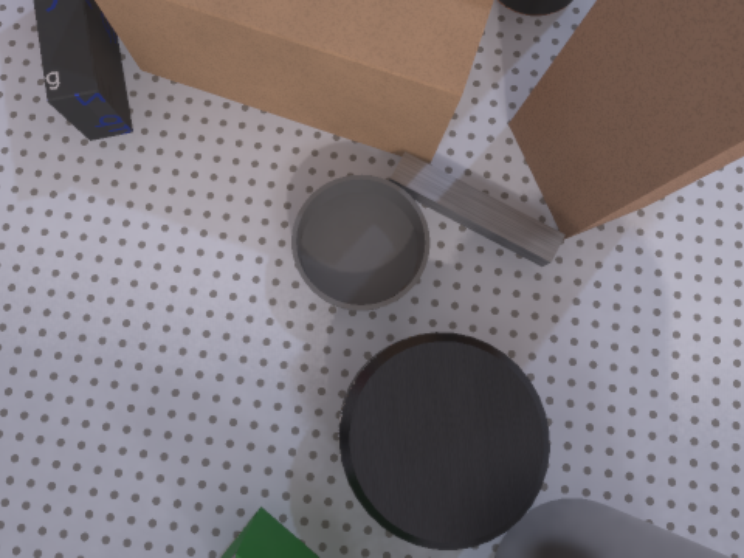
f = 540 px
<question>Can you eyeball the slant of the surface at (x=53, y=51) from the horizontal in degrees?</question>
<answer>0</answer>
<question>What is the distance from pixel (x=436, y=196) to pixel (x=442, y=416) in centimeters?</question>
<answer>10.2</answer>
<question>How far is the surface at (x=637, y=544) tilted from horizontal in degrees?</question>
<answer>88</answer>
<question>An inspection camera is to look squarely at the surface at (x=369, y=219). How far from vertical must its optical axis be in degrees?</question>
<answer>0</answer>
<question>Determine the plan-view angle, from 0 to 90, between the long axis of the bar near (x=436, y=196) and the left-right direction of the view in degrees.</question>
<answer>28</answer>
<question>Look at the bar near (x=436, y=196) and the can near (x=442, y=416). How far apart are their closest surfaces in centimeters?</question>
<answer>5.1</answer>
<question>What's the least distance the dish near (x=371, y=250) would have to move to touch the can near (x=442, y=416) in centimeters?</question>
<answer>1.6</answer>
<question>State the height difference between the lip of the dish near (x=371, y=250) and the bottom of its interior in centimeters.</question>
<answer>1.5</answer>
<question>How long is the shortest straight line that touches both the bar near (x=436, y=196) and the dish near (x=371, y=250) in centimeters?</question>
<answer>0.5</answer>
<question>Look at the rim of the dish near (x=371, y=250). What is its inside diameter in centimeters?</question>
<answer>5.8</answer>
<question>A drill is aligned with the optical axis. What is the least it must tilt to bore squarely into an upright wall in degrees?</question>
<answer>80</answer>
